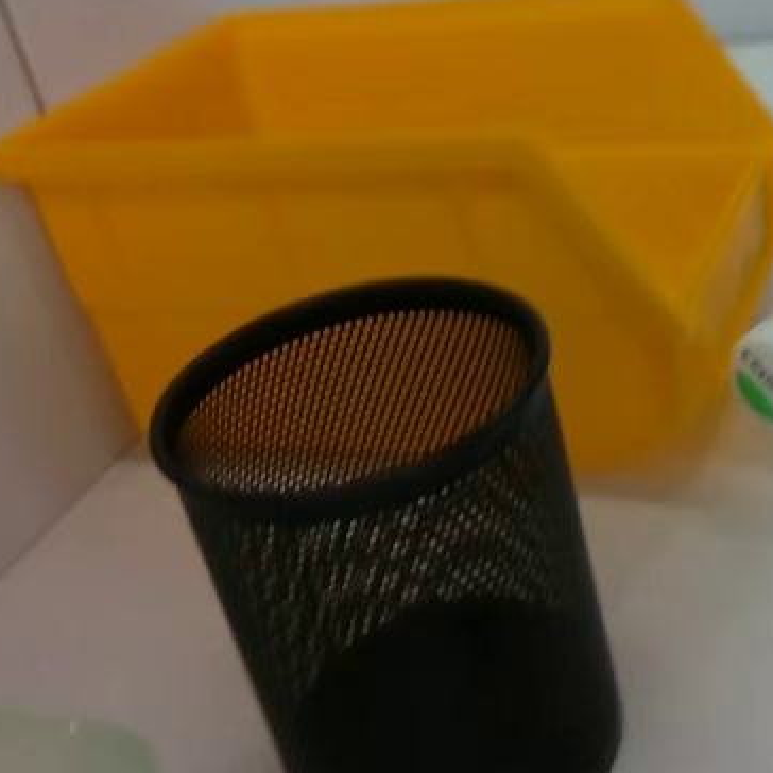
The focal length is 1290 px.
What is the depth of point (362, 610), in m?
0.244
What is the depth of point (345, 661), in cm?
25.0
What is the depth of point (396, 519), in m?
0.233
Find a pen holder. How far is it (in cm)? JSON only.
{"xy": [393, 536], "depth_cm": 23.6}
